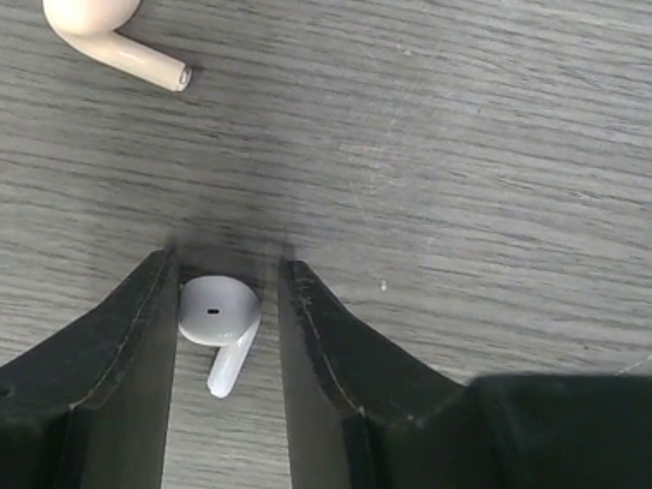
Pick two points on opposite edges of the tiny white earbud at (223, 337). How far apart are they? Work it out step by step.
Actual span ≈ 1.6 cm
Edge pixels: (186, 337), (254, 337)
Span in the image = 254 - 186 = 68 px
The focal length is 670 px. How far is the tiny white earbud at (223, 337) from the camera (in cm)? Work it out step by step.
Distance from the camera = focal length × actual span / span in the image = 670 × 1.6 / 68 = 15.8 cm
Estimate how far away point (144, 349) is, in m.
0.097
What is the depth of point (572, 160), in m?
0.145
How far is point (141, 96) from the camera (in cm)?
13.9
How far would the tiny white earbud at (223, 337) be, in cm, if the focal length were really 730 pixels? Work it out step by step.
Distance from the camera = focal length × actual span / span in the image = 730 × 1.6 / 68 = 17.2 cm
